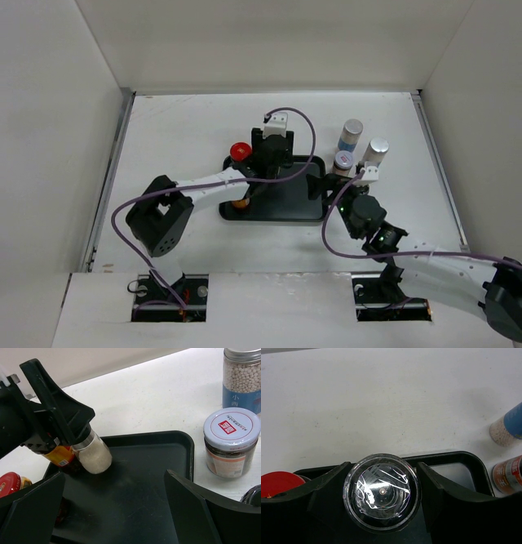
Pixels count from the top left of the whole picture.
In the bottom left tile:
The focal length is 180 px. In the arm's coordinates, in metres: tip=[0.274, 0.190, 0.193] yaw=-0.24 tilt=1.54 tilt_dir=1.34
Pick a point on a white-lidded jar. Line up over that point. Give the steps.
White-lidded jar: at (231, 439)
Spot straight below the gripper: (165, 525)
Gap right in the picture ≈ 0.113 m
Gap up in the picture ≈ 0.060 m
Picture right, in the arm's axes = (cos(yaw), sin(yaw)) = (cos(-0.24), sin(-0.24)) = (0.971, -0.238)
Picture up, in the arm's axes = (-sin(yaw), cos(yaw)) = (0.238, 0.971)
Move = gap right * picture right + gap up * picture up = 0.113 * (0.971, -0.238) + 0.060 * (0.238, 0.971) = (0.124, 0.031) m
New position = tip + move = (0.274, 0.190) + (0.124, 0.031) = (0.398, 0.221) m
Length of the move = sqrt(0.124^2 + 0.031^2) = 0.128 m
Lined up before moving (within 0.02 m)? 0.128 >= 0.02, so no
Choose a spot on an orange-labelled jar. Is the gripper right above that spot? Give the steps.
Orange-labelled jar: at (60, 455)
Spot straight below the gripper: (165, 525)
Gap right in the picture ≈ -0.176 m
Gap up in the picture ≈ 0.144 m
Picture right, in the arm's axes = (cos(yaw), sin(yaw)) = (cos(-0.24), sin(-0.24)) = (0.971, -0.238)
Picture up, in the arm's axes = (-sin(yaw), cos(yaw)) = (0.238, 0.971)
Move = gap right * picture right + gap up * picture up = -0.176 * (0.971, -0.238) + 0.144 * (0.238, 0.971) = (-0.137, 0.182) m
New position = tip + move = (0.274, 0.190) + (-0.137, 0.182) = (0.137, 0.372) m
Length of the move = sqrt((-0.137)^2 + 0.182^2) = 0.228 m
Lined up (within 0.02 m)? 0.228 >= 0.02, so no
